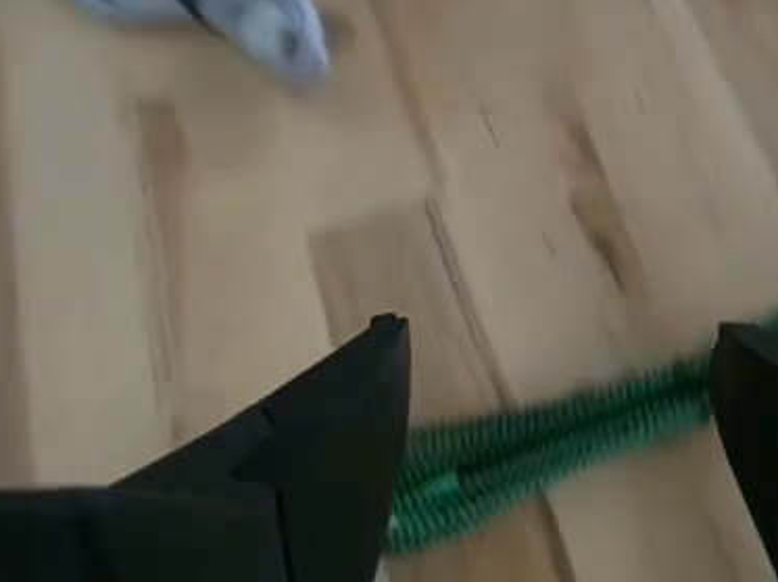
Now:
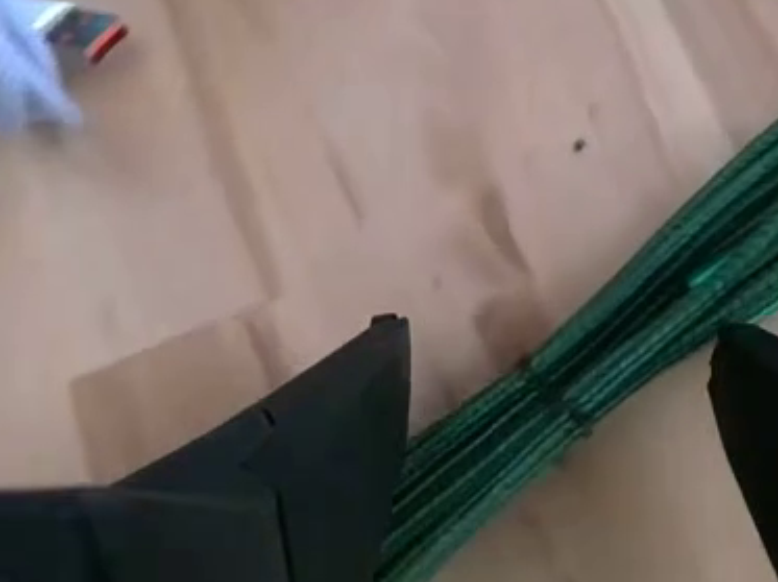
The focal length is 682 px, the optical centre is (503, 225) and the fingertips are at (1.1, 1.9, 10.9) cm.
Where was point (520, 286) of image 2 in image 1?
[599, 186]
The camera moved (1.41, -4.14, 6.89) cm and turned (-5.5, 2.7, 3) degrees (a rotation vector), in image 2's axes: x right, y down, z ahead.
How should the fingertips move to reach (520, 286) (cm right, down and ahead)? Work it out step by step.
In image 1: (599, 186)
Lens distortion: small
Corrected for the turn = (599, 186) rotated by (5.5, -2.7, -3) degrees = (563, 116)
Shift in y = 116 − 286 = -170 px
Pixels from centre = 116 − 225 = -109 px
Depth = (focal length × move down − pixels from centre × move ahead) ÷ shift = (682 × (-4.14) − (-109) × 6.89) ÷ (-170) = (-2823.48 − (-751.01)) ÷ (-170) = -2072.47 ÷ (-170) = 12.2 cm
Right of the camera = (x − centre x) × depth ÷ focal length = (520 − 503) × 12.2 ÷ 682 = 0.3 cm
Down from the camera = (y − centre y) × depth ÷ focal length = (286 − 225) × 12.2 ÷ 682 = 1.1 cm
From the fingertips = (right, down, depth) − fingertips = (0.3, 1.1, 12.2) − (1.1, 1.9, 10.9) = (-0.8, -0.8, 1.3) cm
Would the fingertips close on that exact spot? maybe
